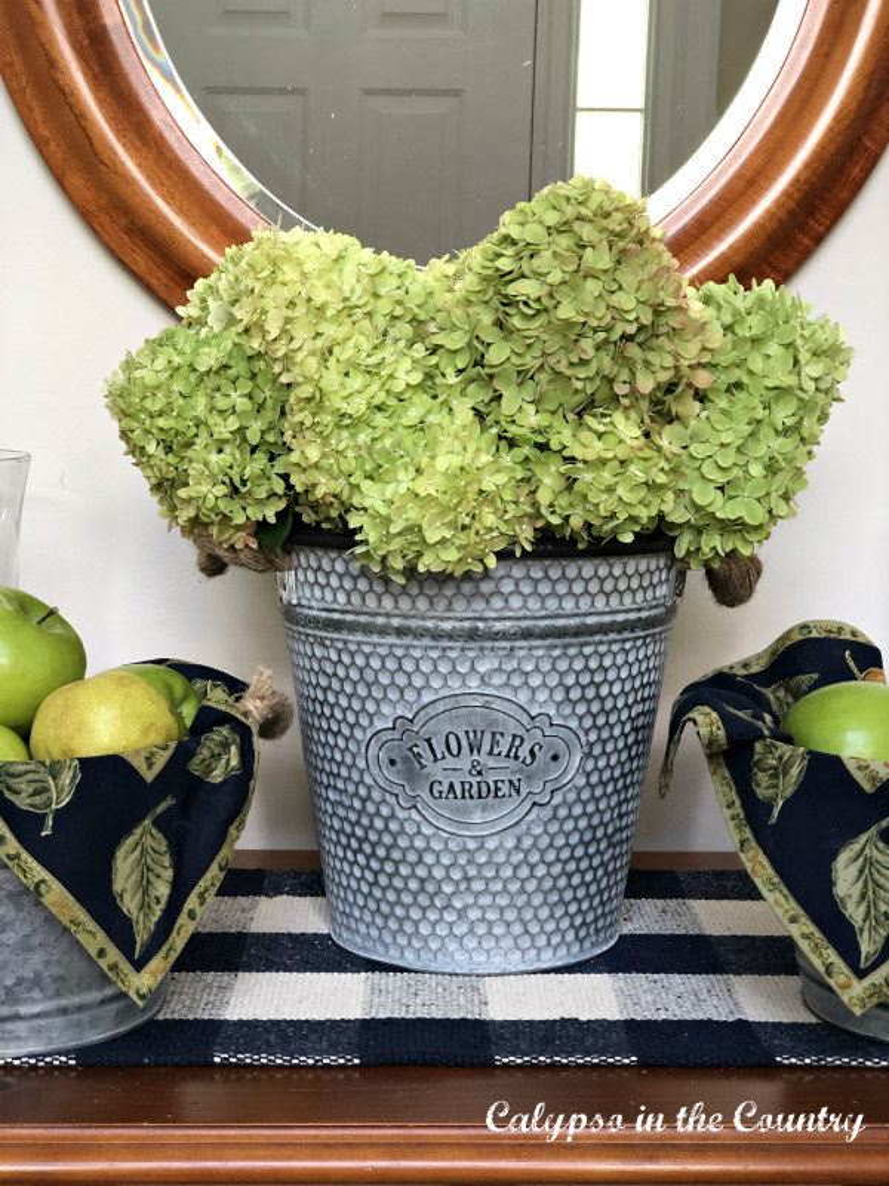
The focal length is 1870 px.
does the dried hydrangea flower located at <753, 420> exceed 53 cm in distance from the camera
Yes
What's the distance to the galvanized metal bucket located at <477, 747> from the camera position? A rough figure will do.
101 cm
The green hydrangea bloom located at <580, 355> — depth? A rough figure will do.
94 cm
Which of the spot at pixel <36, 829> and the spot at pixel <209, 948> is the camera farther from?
The spot at pixel <209, 948>
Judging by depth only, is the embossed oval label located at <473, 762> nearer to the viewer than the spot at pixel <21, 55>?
Yes
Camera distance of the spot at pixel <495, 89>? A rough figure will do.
120 cm
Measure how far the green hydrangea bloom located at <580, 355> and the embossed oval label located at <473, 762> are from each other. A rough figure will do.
23 cm
